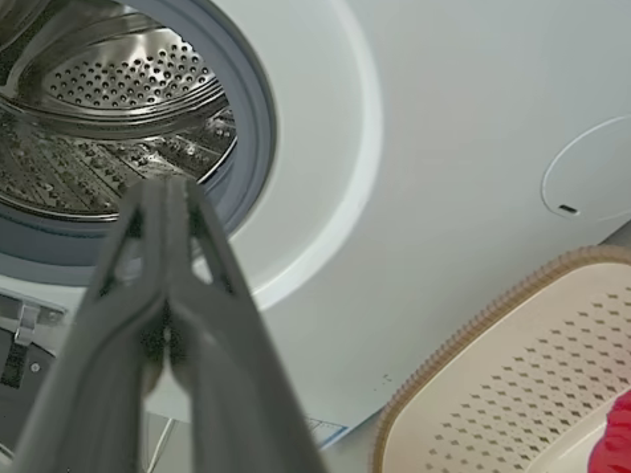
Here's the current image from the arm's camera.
Need depth of the point at <606, 376> from the camera. (in centimeters) No need to be exact. -> 61 centimetres
What's the distance to the point at <224, 194> from the camera position? (in centimeters) No need to be exact. -> 56 centimetres
Tell me how far into the scene the point at <49, 297> sits, measured from the camera. (in centimeters) No need to be exact. -> 62 centimetres
Need depth of the point at <325, 273> from the camera. (in centimeters) No need to be exact. -> 62 centimetres
The point at <332, 358> is how far from the camera? (in centimeters) No need to be exact. -> 72 centimetres
the camera and the point at <568, 414> less than 40 centimetres apart? Reply YES or NO. -> NO
